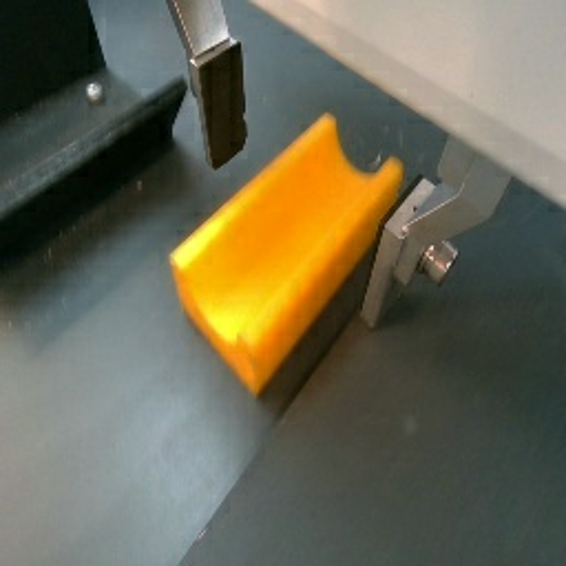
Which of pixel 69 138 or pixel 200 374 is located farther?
pixel 69 138

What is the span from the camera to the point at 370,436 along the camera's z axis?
5.11 inches

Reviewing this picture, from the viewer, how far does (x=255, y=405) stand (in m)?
0.14

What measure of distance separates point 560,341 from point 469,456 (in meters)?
0.06

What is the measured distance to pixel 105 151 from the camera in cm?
16.2

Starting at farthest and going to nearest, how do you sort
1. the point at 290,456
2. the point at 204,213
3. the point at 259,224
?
the point at 204,213, the point at 259,224, the point at 290,456

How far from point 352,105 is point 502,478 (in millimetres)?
182

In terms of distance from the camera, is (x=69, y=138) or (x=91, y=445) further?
(x=69, y=138)

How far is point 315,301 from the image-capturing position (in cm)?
14.1

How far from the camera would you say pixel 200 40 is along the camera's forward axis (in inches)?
5.61

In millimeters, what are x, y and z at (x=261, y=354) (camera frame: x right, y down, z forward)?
(-5, 19, 122)

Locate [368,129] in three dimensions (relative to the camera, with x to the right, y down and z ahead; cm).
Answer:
(5.8, -7.4, 22.0)

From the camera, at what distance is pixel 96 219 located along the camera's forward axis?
182 millimetres

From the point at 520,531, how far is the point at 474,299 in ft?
0.24

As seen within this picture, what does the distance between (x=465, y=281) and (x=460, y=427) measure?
5.6 centimetres

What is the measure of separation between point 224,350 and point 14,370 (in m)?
0.09

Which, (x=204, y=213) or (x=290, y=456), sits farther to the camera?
(x=204, y=213)

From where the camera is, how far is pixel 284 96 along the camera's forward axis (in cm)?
23.6

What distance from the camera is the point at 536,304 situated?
0.16 m

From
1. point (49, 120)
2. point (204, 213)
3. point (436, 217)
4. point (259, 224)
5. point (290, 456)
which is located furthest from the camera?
point (49, 120)

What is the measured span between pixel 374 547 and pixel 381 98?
206mm

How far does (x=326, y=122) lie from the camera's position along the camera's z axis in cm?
17.5

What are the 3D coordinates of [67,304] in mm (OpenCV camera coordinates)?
(-96, 7, 158)
